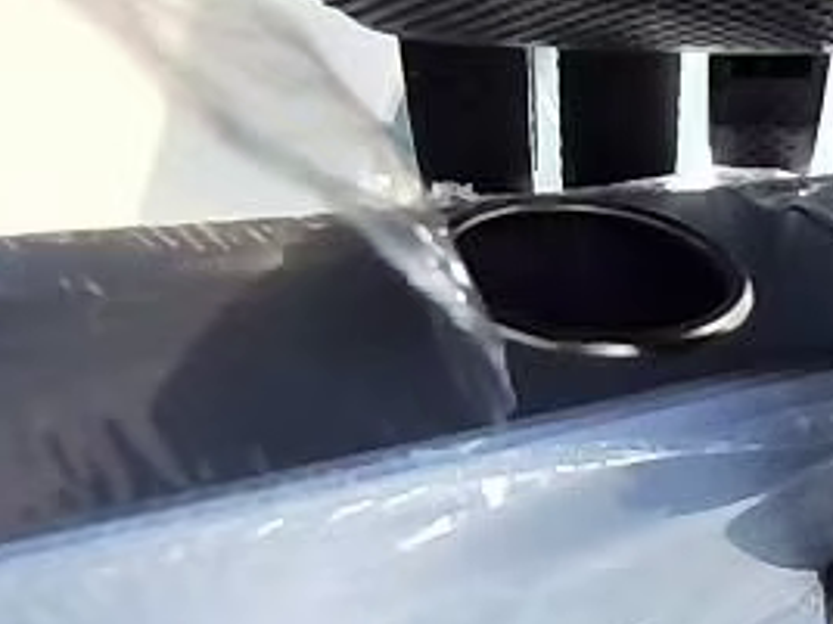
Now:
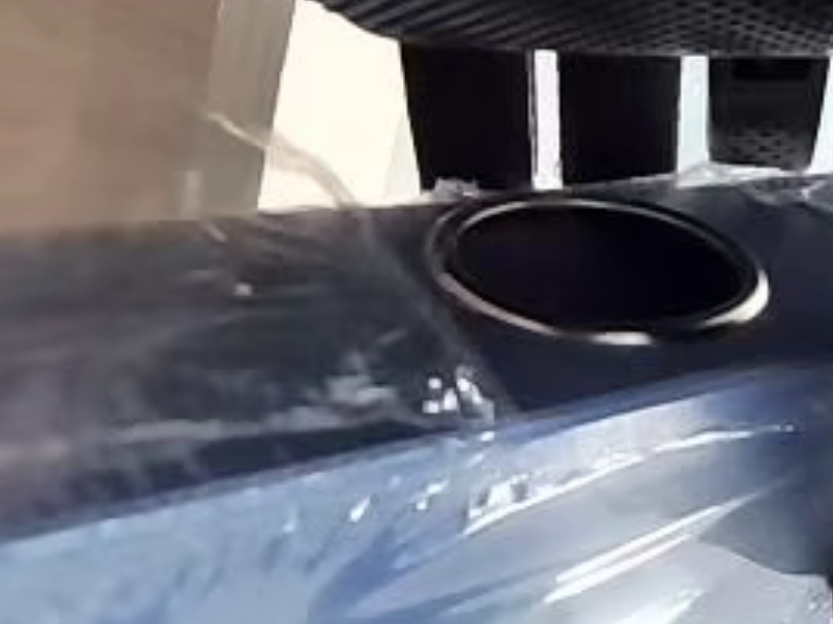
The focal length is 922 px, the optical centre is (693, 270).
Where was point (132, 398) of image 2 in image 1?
on the gripper
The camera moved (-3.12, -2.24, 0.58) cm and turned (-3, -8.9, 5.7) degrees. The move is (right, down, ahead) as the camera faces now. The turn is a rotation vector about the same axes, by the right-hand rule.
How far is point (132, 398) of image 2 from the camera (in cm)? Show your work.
Same point in image 1: it moves with the camera, so can't triangulate
Estimated depth ≈ 6.8 cm
